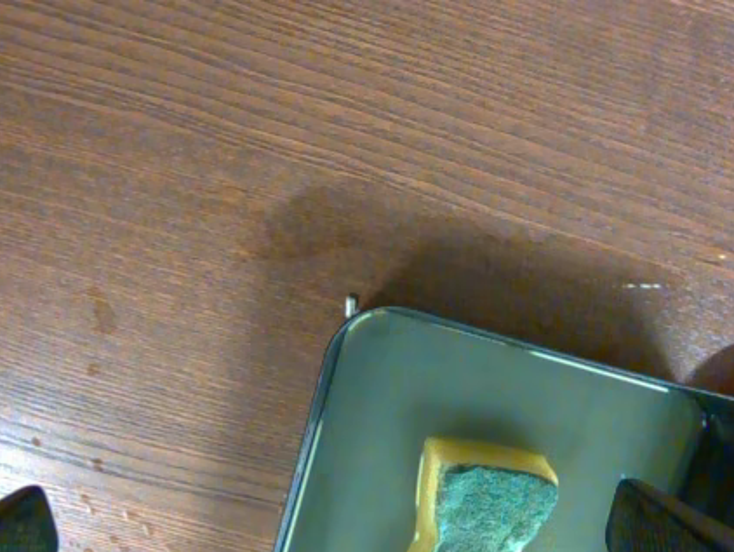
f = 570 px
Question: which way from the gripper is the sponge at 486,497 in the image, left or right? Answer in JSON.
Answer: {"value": "right"}

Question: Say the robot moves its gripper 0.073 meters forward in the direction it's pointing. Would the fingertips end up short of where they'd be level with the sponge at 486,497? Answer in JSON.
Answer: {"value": true}

